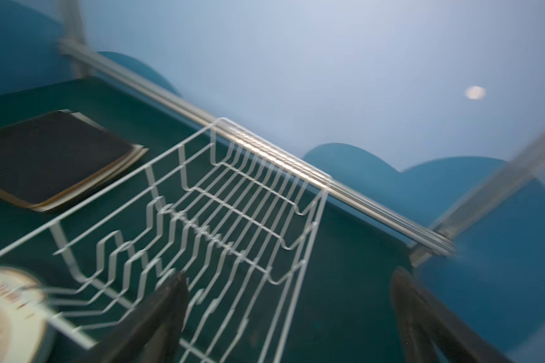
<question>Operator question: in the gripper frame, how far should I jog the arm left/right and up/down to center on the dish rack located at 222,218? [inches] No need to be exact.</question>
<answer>Move 5 in left and 9 in down.</answer>
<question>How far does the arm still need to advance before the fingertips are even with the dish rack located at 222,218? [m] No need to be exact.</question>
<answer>Around 0.31 m forward.</answer>
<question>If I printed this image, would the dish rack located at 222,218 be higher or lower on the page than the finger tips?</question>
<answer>The dish rack located at 222,218 is higher in the image.</answer>
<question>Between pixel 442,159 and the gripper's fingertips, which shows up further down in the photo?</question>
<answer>The gripper's fingertips are further down in the photo.</answer>
